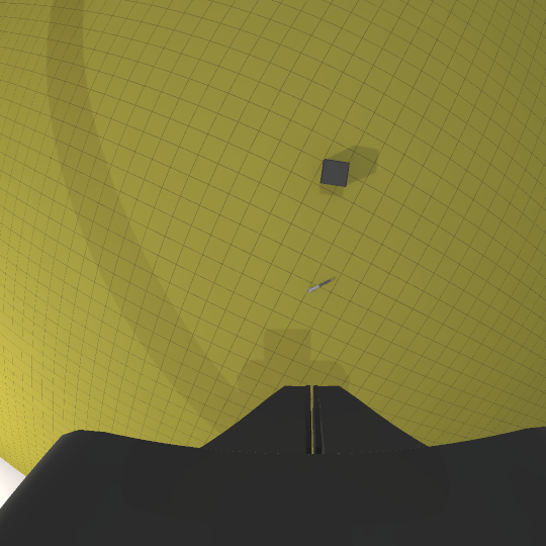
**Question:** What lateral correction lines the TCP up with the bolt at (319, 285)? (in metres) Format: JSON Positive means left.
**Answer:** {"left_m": -0.01}

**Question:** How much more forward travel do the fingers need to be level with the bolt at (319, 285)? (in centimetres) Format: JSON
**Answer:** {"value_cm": 21}

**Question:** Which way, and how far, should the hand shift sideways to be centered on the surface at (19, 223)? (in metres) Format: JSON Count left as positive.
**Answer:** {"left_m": 0.34}

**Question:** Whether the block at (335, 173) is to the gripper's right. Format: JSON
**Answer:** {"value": true}

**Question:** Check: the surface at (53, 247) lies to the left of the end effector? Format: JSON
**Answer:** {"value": true}

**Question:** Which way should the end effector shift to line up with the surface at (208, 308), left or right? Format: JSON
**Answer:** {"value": "left"}

